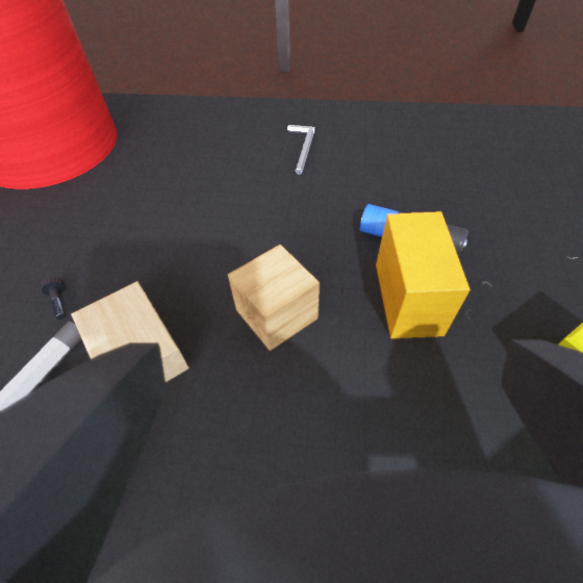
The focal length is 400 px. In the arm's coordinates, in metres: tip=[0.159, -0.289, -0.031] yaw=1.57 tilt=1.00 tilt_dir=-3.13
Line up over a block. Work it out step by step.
Block: pixel (275, 296)
Where the gripper would land if lowered straight down: (326, 419)
Offset right in the image ≈ -0.019 m
Offset up in the image ≈ 0.039 m
Image right, in the arm's axes = (cos(yaw), sin(yaw)) = (cos(1.57), sin(1.57)) = (0.001, 1.000)
Image up, in the arm's axes = (-sin(yaw), cos(yaw)) = (-1.000, 0.001)
Move = offset right × image right + offset up × image up = -0.019 × (0.001, 1.000) + 0.039 × (-1.000, 0.001) = (-0.039, -0.019) m
Target = tip + move = (0.159, -0.289) + (-0.039, -0.019) = (0.120, -0.308) m
Distance to move = √((-0.039)² + (-0.019)²) = 0.043 m
Lined up before the move (within 0.02 m)? 0.043 ≥ 0.02, so no
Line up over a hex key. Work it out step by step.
Hex key: pixel (305, 146)
Where the gripper would land if lowered straight down: (326, 419)
Offset right in the image ≈ -0.005 m
Offset up in the image ≈ 0.171 m
Image right, in the arm's axes = (cos(yaw), sin(yaw)) = (cos(1.57), sin(1.57)) = (0.001, 1.000)
Image up, in the arm's axes = (-sin(yaw), cos(yaw)) = (-1.000, 0.001)
Move = offset right × image right + offset up × image up = -0.005 × (0.001, 1.000) + 0.171 × (-1.000, 0.001) = (-0.171, -0.005) m
Target = tip + move = (0.159, -0.289) + (-0.171, -0.005) = (-0.012, -0.294) m
Distance to move = √((-0.171)² + (-0.005)²) = 0.171 m
Lined up before the move (within 0.02 m)? 0.171 ≥ 0.02, so no
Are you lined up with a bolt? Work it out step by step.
Bolt: pixel (54, 294)
Where the gripper would land if lowered straight down: (326, 419)
Offset right in the image ≈ -0.122 m
Offset up in the image ≈ 0.057 m
Image right, in the arm's axes = (cos(yaw), sin(yaw)) = (cos(1.57), sin(1.57)) = (0.001, 1.000)
Image up, in the arm's axes = (-sin(yaw), cos(yaw)) = (-1.000, 0.001)
Move = offset right × image right + offset up × image up = -0.122 × (0.001, 1.000) + 0.057 × (-1.000, 0.001) = (-0.057, -0.122) m
Target = tip + move = (0.159, -0.289) + (-0.057, -0.122) = (0.102, -0.411) m
Distance to move = √((-0.057)² + (-0.122)²) = 0.135 m
Lined up (within 0.02 m)? 0.135 ≥ 0.02, so no
